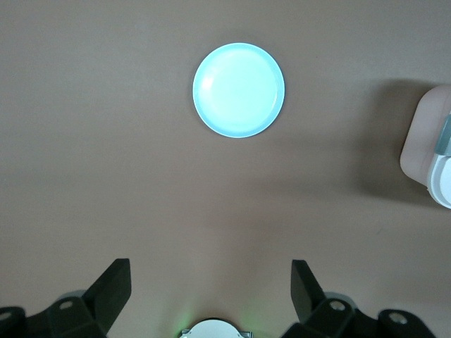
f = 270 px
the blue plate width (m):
0.184
